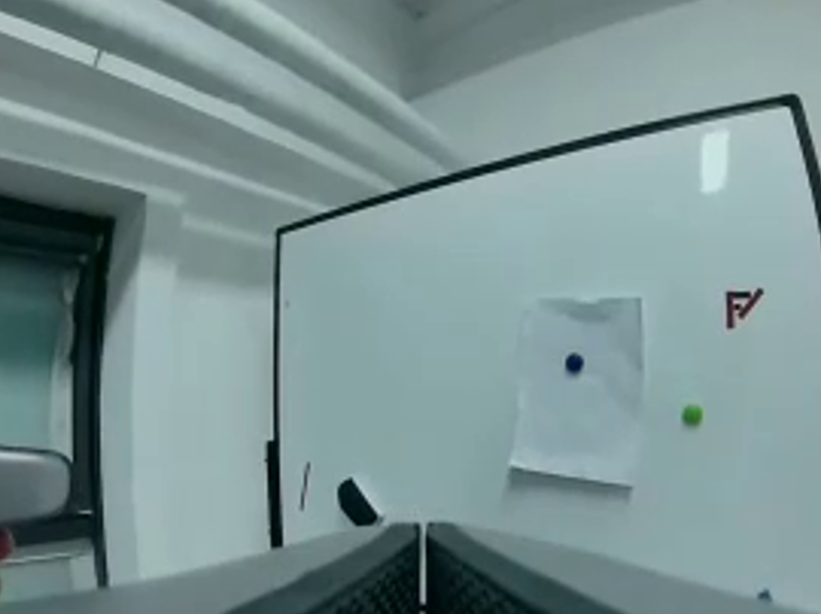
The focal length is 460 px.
Question: Point to the sheet, then give the depth in cm.
Answer: (585, 393), 72.5 cm

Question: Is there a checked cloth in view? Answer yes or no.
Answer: No

